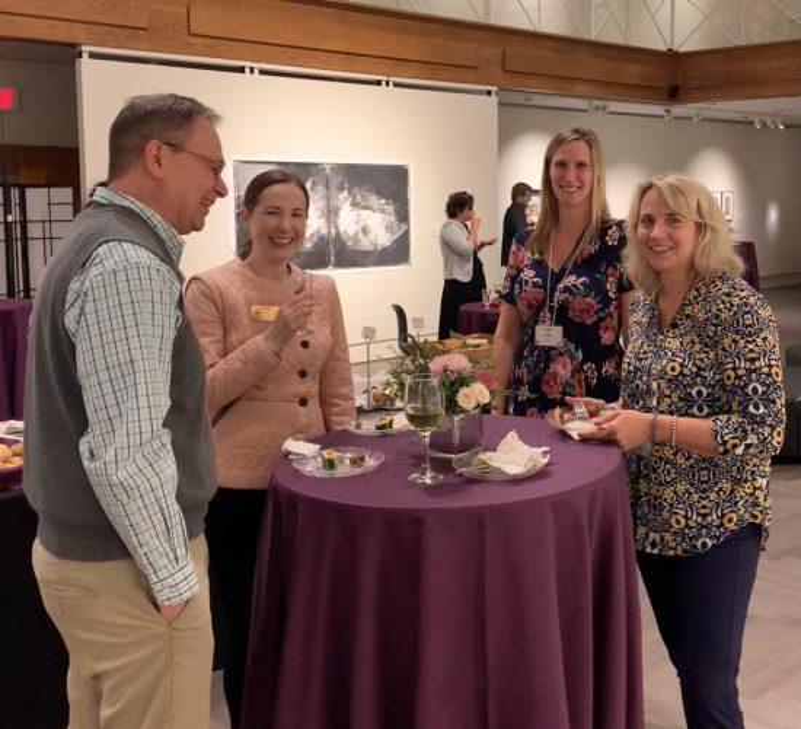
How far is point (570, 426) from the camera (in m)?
2.335
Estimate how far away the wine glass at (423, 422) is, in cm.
204.1
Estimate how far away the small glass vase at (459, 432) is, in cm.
224.4
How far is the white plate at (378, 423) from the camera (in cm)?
254.4
